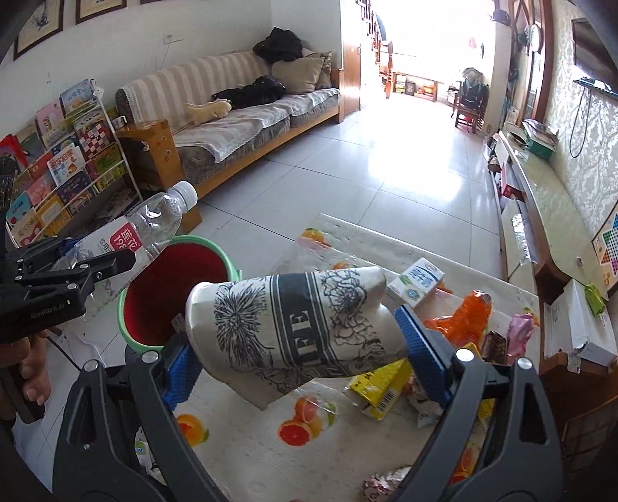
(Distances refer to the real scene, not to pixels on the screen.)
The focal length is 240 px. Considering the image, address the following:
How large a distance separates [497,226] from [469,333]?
126.2 cm

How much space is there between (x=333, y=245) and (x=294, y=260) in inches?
3.17

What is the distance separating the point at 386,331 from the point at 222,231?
3.789ft

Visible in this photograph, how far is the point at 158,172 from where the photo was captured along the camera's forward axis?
87.3 cm

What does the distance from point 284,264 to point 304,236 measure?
0.077 meters

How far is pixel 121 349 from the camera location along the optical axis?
27.24 inches

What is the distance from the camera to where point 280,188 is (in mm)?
1388

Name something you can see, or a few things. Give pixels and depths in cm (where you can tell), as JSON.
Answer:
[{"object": "bookrack", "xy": [62, 155]}, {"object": "fruit-print tablecloth", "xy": [255, 448]}, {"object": "pink wrapper", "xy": [520, 332]}, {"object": "crushed paper coffee cup", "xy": [294, 332], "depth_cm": 8.2}, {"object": "bottle", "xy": [151, 228], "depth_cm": 17.3}, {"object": "small milk carton", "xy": [417, 282], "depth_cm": 32.7}]

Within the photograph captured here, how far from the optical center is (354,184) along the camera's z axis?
1391 mm

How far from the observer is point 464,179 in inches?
57.52

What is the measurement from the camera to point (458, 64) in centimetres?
261.0

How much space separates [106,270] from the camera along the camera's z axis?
0.397ft

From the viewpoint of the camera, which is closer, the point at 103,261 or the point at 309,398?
the point at 103,261

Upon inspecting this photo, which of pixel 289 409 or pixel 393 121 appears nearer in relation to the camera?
pixel 289 409

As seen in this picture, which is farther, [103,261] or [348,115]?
[348,115]

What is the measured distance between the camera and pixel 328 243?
45.2cm

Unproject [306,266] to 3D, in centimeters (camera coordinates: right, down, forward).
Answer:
(-0.2, 4.3, 41.5)

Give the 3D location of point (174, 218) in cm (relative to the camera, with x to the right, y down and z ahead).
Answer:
(-12.4, -2.2, 19.7)
